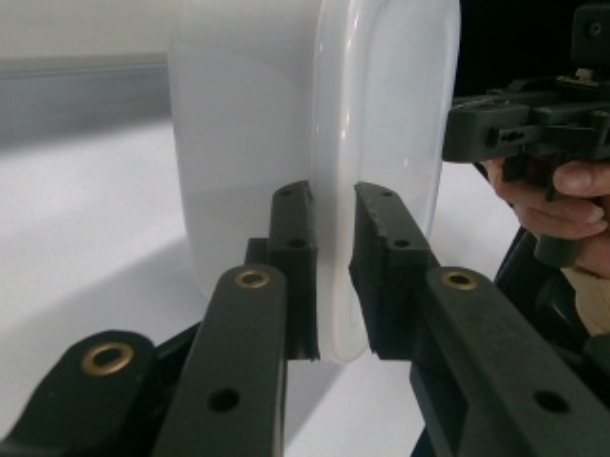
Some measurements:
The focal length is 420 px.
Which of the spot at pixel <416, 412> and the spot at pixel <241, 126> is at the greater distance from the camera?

spot at pixel <416, 412>

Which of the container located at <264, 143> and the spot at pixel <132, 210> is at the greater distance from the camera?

spot at pixel <132, 210>

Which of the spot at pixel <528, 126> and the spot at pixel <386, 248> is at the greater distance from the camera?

spot at pixel <528, 126>

